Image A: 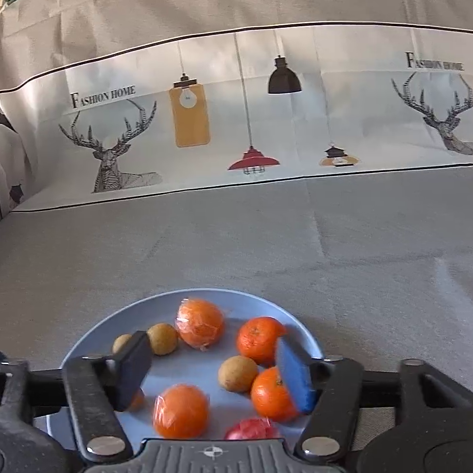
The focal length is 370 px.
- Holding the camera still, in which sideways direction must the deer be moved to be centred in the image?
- Left.
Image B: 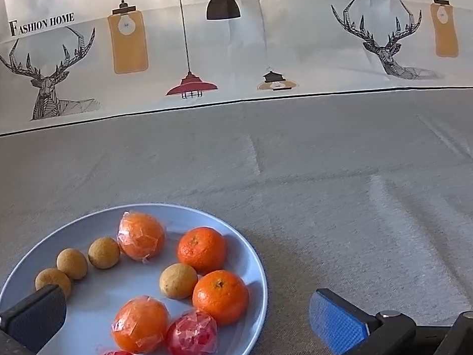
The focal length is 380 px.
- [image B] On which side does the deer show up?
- Left.
